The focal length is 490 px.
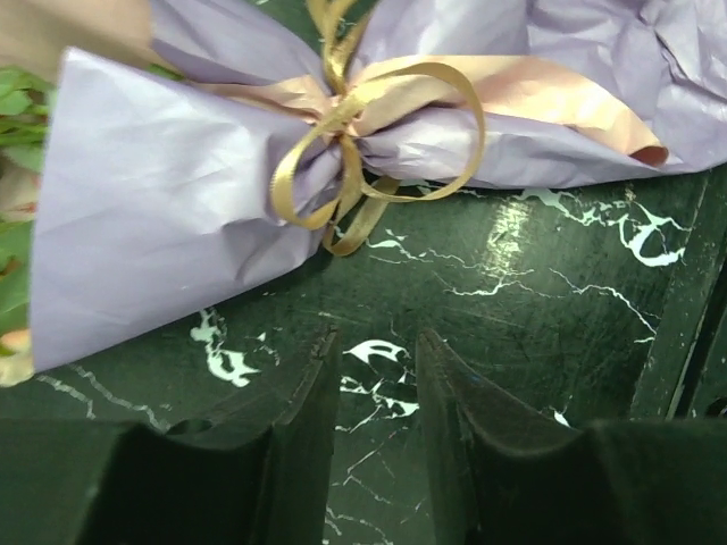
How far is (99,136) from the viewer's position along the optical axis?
0.158m

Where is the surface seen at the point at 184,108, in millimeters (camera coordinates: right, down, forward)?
(-57, -53, 160)

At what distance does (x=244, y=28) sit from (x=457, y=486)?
0.526ft

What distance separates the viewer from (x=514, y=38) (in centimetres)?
18.9

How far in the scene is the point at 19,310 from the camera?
209mm

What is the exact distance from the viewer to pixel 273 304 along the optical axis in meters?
0.254

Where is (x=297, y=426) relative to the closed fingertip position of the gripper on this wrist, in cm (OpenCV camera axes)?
(-1.4, 0.5, -7.3)

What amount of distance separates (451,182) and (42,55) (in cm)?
18.6

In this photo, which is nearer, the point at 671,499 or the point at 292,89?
the point at 671,499

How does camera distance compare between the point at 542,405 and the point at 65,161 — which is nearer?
the point at 65,161

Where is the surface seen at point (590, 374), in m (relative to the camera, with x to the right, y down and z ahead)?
(0.118, 0.053, 0.248)

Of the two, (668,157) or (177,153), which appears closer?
(177,153)

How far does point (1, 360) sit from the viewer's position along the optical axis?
8.48 inches

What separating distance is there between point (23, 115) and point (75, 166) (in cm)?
7.2

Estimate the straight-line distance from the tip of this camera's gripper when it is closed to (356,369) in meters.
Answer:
0.109

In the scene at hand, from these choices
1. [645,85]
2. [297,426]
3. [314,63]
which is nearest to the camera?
[297,426]

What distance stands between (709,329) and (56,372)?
343 millimetres

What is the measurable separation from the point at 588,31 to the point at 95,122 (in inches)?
8.12

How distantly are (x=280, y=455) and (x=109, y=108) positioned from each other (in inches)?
5.33

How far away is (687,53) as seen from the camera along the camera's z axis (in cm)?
22.3

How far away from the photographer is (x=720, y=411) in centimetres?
24.6

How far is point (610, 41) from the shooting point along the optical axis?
0.714 feet

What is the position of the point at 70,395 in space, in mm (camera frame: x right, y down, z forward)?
(-152, 65, 260)

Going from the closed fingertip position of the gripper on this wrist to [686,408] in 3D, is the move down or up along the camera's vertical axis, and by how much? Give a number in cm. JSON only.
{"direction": "down", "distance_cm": 5.3}

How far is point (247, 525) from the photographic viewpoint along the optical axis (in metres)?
0.058

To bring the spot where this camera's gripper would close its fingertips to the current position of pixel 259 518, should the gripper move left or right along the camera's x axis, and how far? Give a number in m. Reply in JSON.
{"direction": "left", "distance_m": 0.016}

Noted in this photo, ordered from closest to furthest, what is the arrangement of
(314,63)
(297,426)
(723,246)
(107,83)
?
(297,426), (107,83), (314,63), (723,246)
